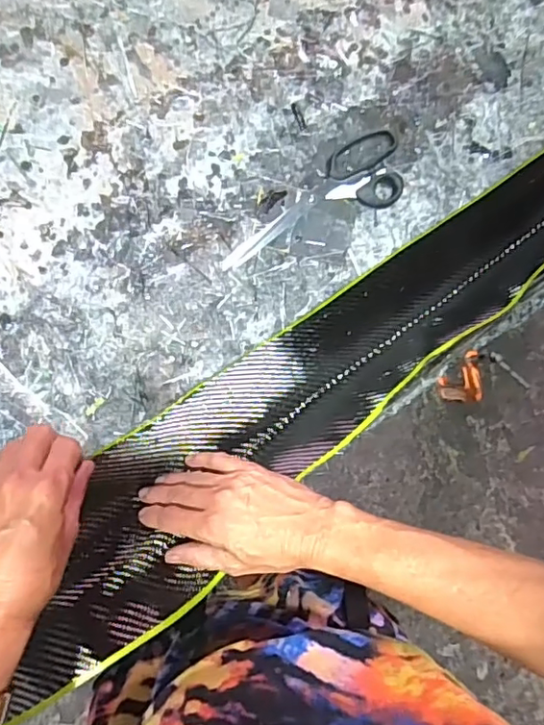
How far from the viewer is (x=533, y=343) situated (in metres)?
1.587

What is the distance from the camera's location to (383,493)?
1.442m

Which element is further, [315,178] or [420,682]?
[315,178]

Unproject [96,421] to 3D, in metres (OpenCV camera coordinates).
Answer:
(-0.186, 0.063, 0.591)

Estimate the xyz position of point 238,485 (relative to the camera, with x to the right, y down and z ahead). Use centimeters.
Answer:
(-2.6, 9.7, 44.4)

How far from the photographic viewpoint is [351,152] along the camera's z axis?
651 mm

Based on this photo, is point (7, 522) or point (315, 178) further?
point (315, 178)

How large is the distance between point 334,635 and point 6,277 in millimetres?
474

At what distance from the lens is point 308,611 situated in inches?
22.84

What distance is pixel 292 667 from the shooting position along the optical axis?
0.388 m

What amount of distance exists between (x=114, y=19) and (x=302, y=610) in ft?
2.196

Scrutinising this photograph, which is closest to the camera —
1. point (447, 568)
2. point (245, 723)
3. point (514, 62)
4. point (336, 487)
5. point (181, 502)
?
point (245, 723)

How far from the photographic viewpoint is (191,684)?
0.411 meters

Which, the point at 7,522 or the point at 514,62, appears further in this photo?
the point at 514,62

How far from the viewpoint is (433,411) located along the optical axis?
1493 mm

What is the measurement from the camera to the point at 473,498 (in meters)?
1.484

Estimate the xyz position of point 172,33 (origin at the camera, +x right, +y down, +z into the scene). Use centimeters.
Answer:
(-11.2, -36.9, 62.7)

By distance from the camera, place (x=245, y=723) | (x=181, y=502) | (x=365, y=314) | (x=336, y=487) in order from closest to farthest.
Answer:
(x=245, y=723)
(x=181, y=502)
(x=365, y=314)
(x=336, y=487)

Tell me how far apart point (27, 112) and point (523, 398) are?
55.50 inches

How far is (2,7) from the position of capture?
23.36 inches

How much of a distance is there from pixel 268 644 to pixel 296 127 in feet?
1.750

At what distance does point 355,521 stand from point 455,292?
312 millimetres

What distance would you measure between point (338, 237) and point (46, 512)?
429 mm
